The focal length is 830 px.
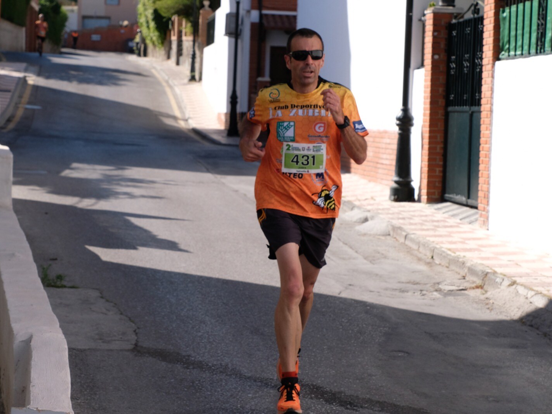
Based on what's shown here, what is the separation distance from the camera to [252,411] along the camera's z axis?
4500 millimetres

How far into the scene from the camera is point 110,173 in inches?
614

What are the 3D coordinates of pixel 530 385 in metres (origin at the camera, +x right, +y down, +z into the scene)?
(1.58, 1.11, 5.17)

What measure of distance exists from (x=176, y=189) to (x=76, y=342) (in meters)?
8.43

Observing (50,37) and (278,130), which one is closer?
(278,130)

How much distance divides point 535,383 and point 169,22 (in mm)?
48893

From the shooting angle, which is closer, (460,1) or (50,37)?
(460,1)

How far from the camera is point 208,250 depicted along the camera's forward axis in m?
9.24

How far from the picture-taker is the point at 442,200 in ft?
43.4

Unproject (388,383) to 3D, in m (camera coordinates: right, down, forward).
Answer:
(0.68, 1.08, 5.06)

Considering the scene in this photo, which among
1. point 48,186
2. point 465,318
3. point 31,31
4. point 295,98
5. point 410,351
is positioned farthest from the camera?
point 31,31

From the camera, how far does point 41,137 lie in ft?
71.4

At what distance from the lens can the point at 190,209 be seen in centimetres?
1202

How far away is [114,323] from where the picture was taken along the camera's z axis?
6215 millimetres

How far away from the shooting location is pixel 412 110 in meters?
14.2

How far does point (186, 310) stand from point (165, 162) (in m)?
11.8

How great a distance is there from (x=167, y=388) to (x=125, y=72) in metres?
38.3

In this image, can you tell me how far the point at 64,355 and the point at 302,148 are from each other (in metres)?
1.69

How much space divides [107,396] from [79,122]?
22364mm

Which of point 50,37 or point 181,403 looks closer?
point 181,403

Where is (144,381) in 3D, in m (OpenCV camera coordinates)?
(-0.78, 1.05, 4.96)

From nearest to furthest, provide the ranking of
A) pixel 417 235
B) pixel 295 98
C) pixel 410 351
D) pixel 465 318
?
1. pixel 295 98
2. pixel 410 351
3. pixel 465 318
4. pixel 417 235

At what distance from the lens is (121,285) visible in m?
7.48
